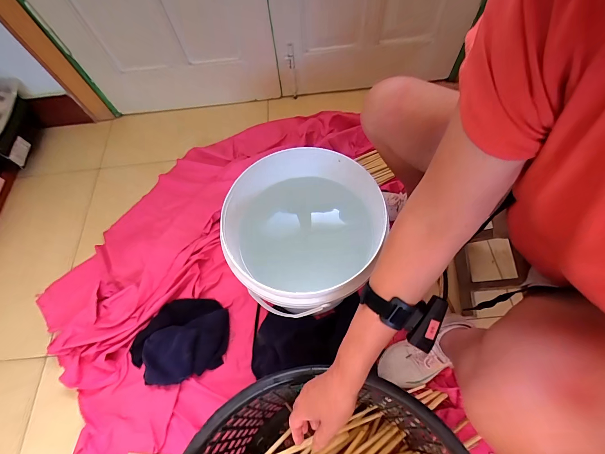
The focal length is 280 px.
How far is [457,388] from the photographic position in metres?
0.61

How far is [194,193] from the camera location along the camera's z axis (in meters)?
0.88

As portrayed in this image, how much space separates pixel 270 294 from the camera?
44.7 centimetres

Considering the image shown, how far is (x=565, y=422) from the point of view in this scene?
224mm

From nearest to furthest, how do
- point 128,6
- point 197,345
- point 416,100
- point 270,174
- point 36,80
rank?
point 416,100 → point 270,174 → point 197,345 → point 128,6 → point 36,80

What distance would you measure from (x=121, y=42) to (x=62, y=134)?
0.46 meters

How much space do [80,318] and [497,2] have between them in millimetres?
957

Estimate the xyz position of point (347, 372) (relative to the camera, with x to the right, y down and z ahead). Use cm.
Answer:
(5.6, 18.2, 35.2)

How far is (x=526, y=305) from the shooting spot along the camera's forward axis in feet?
1.19

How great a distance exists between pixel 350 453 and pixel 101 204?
0.96 m

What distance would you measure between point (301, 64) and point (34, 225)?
1036mm

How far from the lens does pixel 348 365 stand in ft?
1.16

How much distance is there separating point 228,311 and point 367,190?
459mm

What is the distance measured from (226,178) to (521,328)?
2.572 feet

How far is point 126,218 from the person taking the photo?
829 mm

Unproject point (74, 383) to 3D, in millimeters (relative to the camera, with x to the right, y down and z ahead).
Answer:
(-536, 368, 659)

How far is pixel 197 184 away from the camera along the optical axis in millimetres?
898

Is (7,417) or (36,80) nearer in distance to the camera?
(7,417)

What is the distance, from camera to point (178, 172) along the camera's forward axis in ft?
2.98

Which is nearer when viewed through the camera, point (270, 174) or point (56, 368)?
point (270, 174)

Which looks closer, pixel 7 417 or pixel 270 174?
pixel 270 174

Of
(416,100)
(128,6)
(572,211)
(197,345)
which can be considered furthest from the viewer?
(128,6)

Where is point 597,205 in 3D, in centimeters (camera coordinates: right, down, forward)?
(20.3, -1.5, 19.3)
